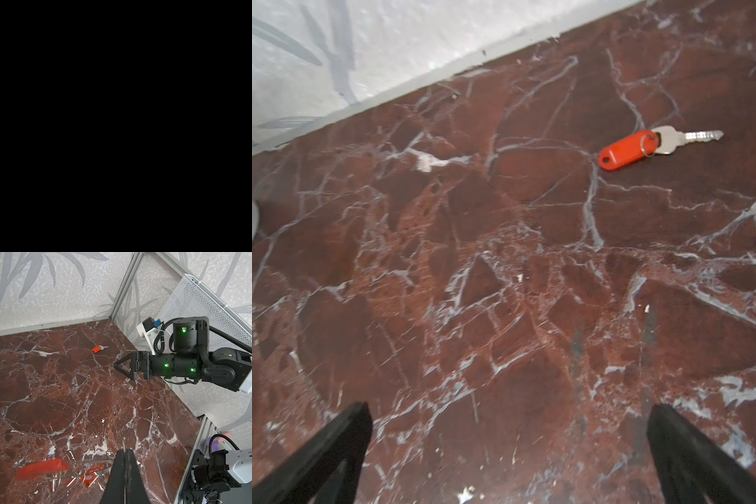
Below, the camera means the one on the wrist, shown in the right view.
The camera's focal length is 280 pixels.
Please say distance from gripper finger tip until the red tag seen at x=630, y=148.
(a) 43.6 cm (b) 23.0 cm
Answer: (b)
